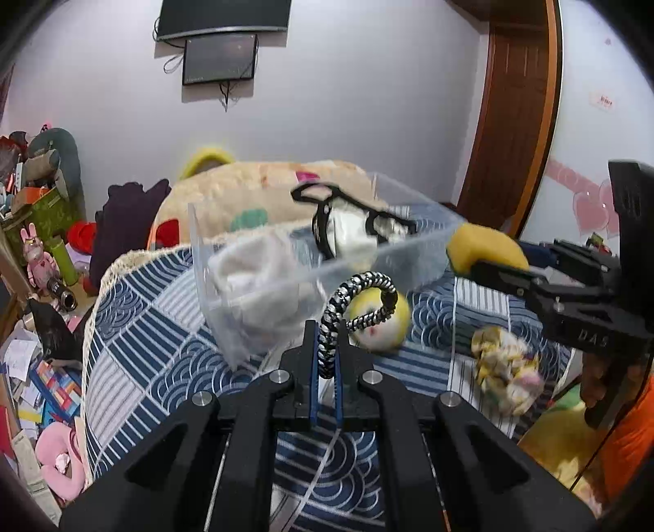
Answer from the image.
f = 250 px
- Tell me if the white cloth near (262, 270) is nearer to the camera than 9 centimetres. (Y/N)
- N
- Quick one: depth of the crumpled floral cloth near (507, 368)?
- The depth is 15.1 centimetres.
- Estimate the true distance between the white cloth near (262, 270) and the crumpled floral cloth near (507, 368).
- Approximately 20.7 centimetres.
- please estimate depth for the beige blanket near (254, 196)
- The depth is 27.0 centimetres.
- The spot at (422, 379) — depth?
- Roughly 17.3 centimetres from the viewpoint.
- What's the spatial distance between the spot at (367, 158) and the beige blanket near (254, 196)?
- roughly 159.9 centimetres
- How distant is the spot at (452, 189) from the spot at (269, 98)?
- 186.3 centimetres or so.
- How far from the camera would you say the spot at (158, 369) is?
- The depth is 16.4 centimetres.
